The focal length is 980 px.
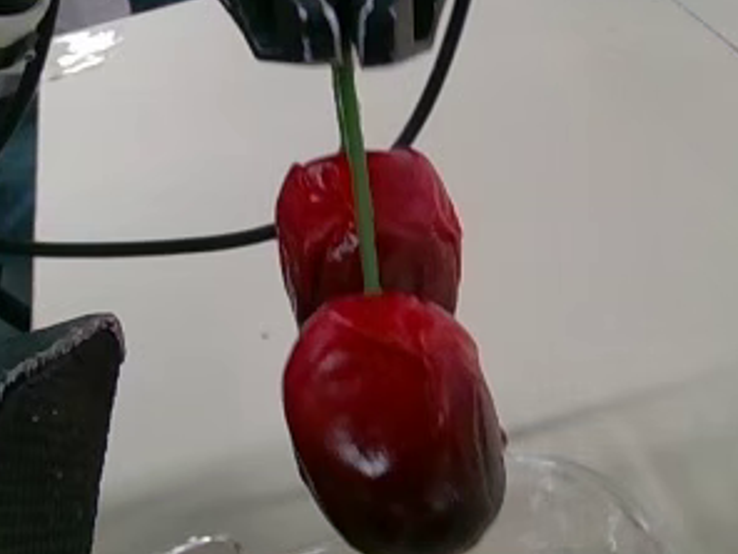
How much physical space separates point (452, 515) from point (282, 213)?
0.135 feet

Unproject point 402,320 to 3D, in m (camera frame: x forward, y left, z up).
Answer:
(0.102, -0.003, -0.004)

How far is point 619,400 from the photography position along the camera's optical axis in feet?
1.182

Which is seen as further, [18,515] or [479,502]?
[479,502]

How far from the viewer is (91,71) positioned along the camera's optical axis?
0.645m

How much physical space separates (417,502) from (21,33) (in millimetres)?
229

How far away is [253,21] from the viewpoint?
0.352ft

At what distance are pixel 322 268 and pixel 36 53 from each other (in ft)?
0.725

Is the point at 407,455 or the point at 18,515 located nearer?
the point at 18,515

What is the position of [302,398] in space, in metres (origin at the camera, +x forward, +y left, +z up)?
(0.102, 0.007, -0.013)

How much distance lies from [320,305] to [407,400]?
2.4cm

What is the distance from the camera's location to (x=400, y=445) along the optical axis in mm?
96

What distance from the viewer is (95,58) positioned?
657mm

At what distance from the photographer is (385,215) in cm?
11.5

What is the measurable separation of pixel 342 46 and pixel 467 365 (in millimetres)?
36

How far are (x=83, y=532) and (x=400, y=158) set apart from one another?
0.055 m

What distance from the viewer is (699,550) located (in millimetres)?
304

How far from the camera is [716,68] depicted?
522mm

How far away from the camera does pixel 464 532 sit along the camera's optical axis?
0.101m

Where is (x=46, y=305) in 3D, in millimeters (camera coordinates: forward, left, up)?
(453, 151, -13)
